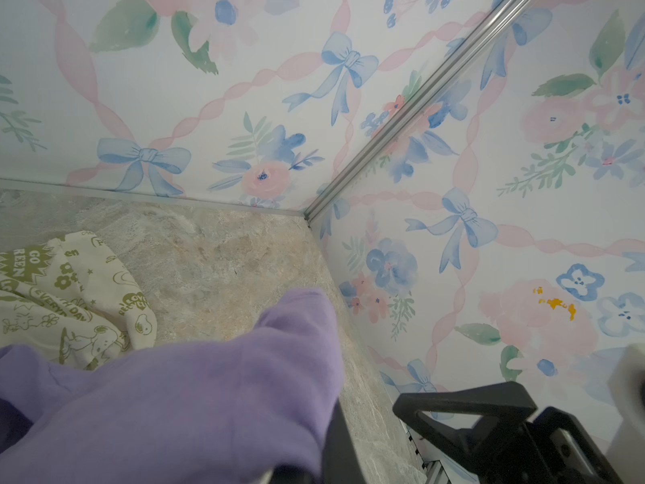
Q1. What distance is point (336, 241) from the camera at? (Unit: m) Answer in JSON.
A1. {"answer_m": 0.872}

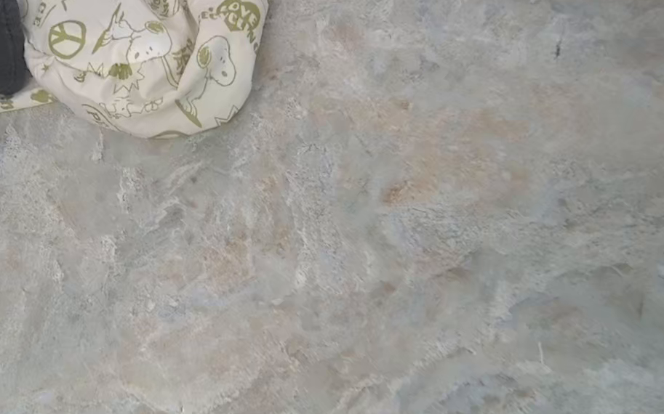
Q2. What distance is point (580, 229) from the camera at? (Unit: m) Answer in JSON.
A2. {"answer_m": 0.351}

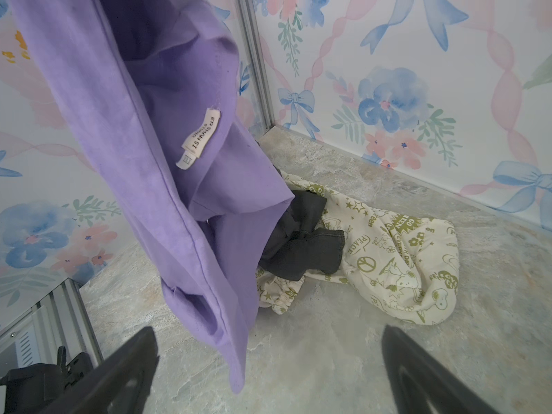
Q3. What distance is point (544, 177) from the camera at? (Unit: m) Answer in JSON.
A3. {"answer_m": 0.417}

